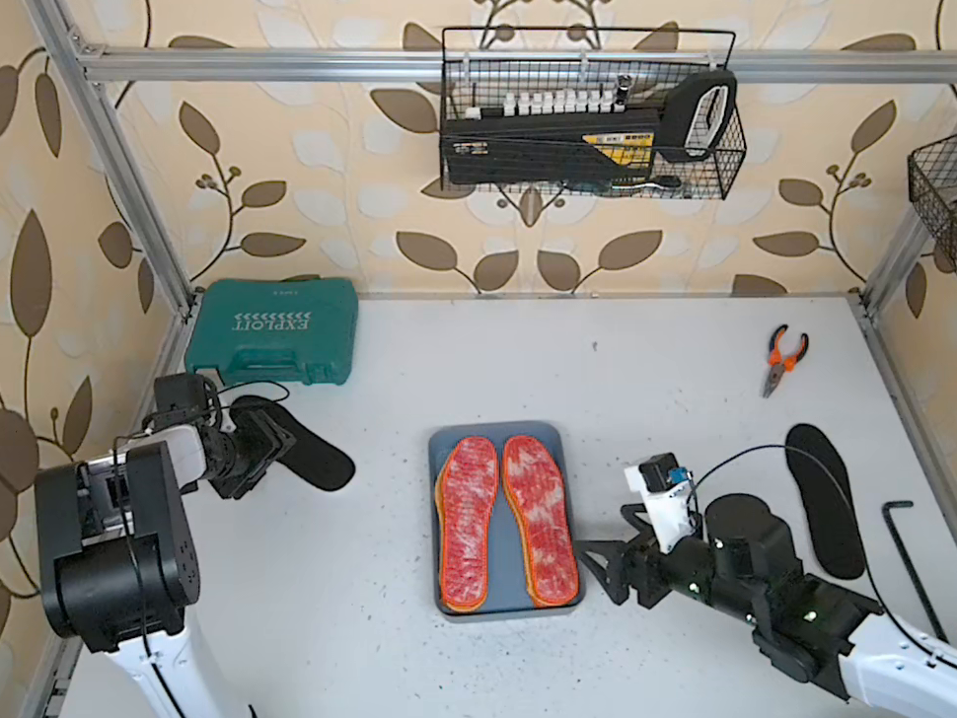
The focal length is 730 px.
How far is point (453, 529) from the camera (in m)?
0.931
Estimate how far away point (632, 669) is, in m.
0.853
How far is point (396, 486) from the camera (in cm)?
100.7
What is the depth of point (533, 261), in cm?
121.3
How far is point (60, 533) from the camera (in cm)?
51.9
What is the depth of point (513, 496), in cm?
96.8
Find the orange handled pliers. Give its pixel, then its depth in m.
(778, 362), 1.131 m
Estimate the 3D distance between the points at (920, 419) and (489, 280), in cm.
71.7
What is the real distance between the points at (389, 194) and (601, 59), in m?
0.369
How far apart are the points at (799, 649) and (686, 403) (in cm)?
52.9
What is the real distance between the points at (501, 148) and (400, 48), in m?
0.218
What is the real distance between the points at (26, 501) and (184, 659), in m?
0.443
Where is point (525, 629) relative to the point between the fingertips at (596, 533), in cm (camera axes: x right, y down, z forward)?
-7.5, 13.3, 7.1
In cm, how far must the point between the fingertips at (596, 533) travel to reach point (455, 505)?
21.4
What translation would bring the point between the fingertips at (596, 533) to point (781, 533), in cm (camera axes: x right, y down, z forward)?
12.6, -4.5, -19.9
